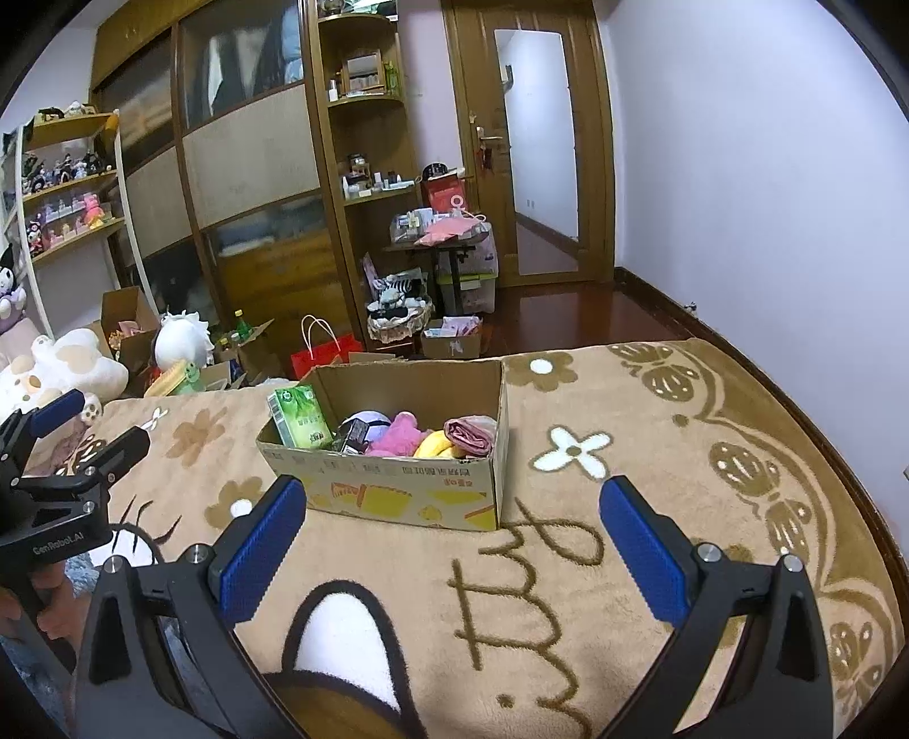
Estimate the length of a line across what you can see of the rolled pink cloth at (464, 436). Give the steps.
True span ~ 4.5 cm
Opposite edges: (445, 436), (496, 436)
Apparent span = 496 - 445 = 51 px
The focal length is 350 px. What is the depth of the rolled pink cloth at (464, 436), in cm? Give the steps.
Depth = focal length * true span / apparent span = 350 * 4.5 / 51 = 30.9 cm
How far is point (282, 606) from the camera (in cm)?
26.3
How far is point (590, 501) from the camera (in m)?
0.32
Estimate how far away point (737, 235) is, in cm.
95.6
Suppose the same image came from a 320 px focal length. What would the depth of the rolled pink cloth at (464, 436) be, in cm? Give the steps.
Depth = focal length * true span / apparent span = 320 * 4.5 / 51 = 28.2 cm
